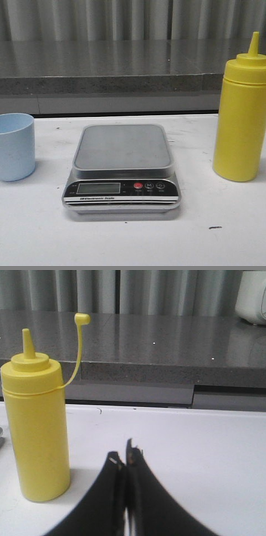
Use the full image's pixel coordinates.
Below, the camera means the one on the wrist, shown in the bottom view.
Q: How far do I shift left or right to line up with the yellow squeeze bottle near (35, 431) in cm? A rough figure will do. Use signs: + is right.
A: -9
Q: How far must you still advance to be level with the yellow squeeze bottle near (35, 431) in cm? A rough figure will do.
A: 16
